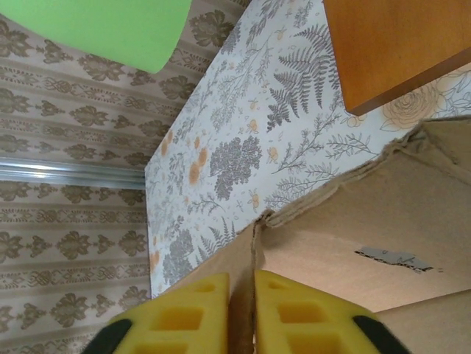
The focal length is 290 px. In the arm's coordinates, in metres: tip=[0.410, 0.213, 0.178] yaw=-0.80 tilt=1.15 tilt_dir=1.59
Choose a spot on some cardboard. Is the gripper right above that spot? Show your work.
Cardboard: pixel (322, 254)
Going straight down, the gripper lands at: (425, 267)
Offset right in the image ≈ -0.018 m
Offset up in the image ≈ 0.009 m
Image right, in the arm's axes = (cos(yaw), sin(yaw)) = (cos(-0.80), sin(-0.80)) = (0.697, -0.717)
Image up, in the arm's axes = (-sin(yaw), cos(yaw)) = (0.717, 0.697)
Move = offset right × image right + offset up × image up = -0.018 × (0.697, -0.717) + 0.009 × (0.717, 0.697) = (-0.006, 0.019) m
Target = tip + move = (0.410, 0.213) + (-0.006, 0.019) = (0.404, 0.232) m
Length of the move = √((-0.006)² + 0.019²) = 0.01992 m
Lined up (within 0.02 m)? 0.01992 < 0.02, so yes
